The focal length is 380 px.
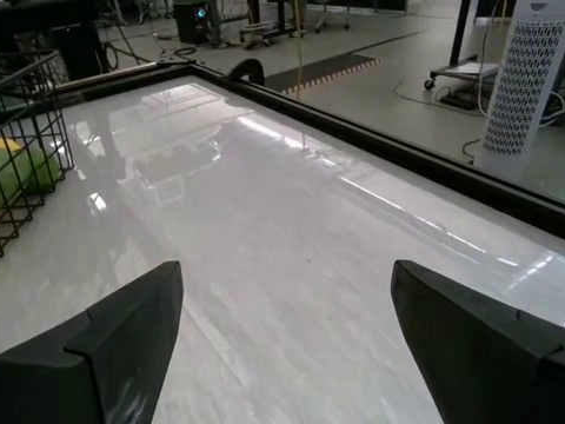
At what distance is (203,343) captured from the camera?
23.1 centimetres

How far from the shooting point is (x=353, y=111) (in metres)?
2.878

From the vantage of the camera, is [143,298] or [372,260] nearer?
[143,298]

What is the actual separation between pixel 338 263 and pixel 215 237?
104 mm

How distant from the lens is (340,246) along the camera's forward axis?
300 mm

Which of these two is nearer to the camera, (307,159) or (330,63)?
(307,159)

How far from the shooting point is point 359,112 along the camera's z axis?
112.28 inches

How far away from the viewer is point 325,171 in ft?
1.310

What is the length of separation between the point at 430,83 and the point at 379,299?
3.364 metres

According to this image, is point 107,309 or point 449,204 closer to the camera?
point 107,309

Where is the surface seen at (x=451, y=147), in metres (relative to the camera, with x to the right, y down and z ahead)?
(1.000, -0.382, 2.338)

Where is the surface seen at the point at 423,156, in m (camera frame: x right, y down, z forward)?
(0.140, -0.056, 0.391)

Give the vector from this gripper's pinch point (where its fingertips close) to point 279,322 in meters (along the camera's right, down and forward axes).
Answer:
(-0.004, 0.051, 0.133)

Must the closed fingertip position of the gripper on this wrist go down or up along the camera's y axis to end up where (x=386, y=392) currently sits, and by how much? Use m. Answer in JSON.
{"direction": "down", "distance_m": 0.075}

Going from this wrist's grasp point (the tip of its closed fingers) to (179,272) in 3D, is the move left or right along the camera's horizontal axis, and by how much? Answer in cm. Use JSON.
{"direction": "left", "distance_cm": 2.9}

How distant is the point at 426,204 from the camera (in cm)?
34.2

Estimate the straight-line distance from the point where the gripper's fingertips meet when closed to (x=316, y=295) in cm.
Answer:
15.7

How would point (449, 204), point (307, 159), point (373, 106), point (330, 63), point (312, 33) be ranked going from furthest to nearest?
1. point (312, 33)
2. point (330, 63)
3. point (373, 106)
4. point (307, 159)
5. point (449, 204)

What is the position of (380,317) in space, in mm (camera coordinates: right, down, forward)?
(61, 66, 243)

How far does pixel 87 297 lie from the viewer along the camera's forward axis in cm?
26.5

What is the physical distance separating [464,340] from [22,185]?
1.321 ft

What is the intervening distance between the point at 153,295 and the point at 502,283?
25.4 cm

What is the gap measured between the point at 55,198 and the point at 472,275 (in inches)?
15.39

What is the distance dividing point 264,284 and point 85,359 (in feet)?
0.715

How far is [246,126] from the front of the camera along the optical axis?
1.671 ft

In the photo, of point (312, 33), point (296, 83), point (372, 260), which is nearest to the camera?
point (372, 260)

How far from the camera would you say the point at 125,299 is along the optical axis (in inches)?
2.99
